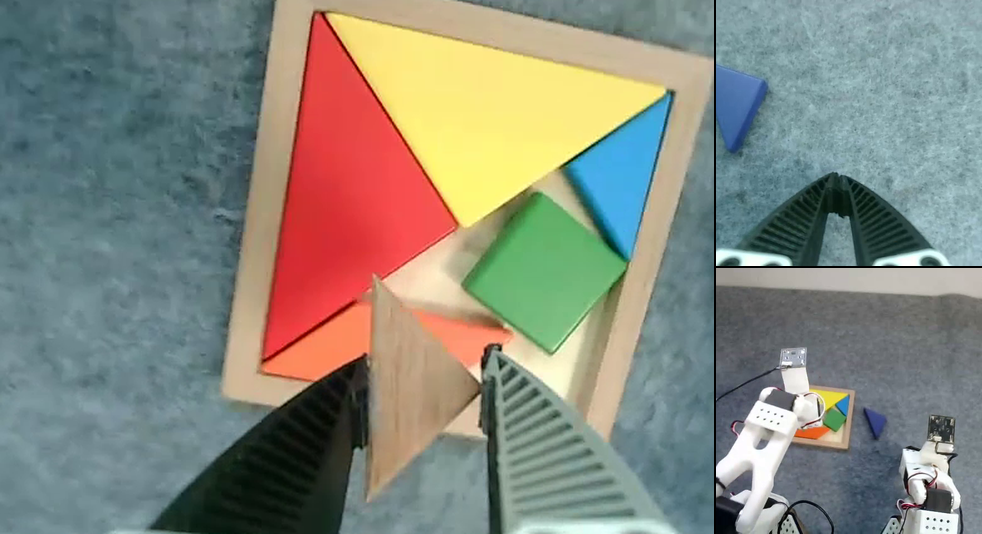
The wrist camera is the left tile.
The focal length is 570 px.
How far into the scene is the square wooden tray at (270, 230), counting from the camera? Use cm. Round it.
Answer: 16
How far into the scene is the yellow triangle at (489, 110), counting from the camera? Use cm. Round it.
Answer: 16
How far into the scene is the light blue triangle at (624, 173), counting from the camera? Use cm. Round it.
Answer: 16
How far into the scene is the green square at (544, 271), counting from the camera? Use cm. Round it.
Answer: 17
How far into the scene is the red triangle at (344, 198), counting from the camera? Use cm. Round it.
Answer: 16
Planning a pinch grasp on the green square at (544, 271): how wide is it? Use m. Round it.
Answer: 0.04
